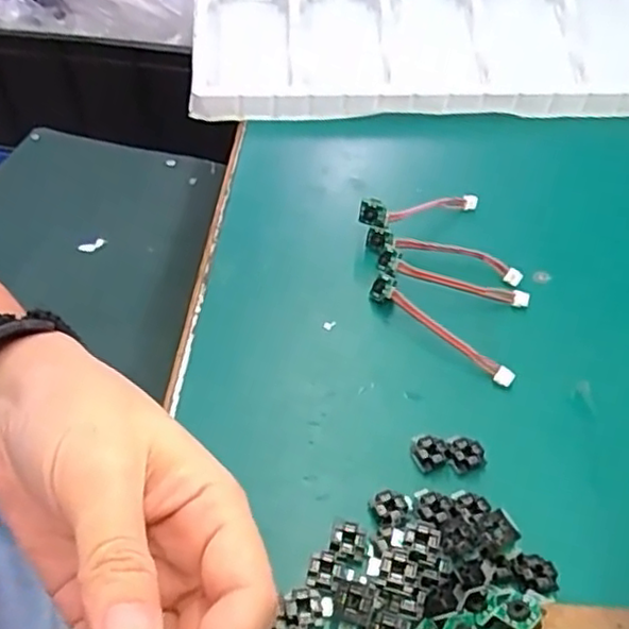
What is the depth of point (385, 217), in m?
0.413
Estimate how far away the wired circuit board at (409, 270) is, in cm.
38.2
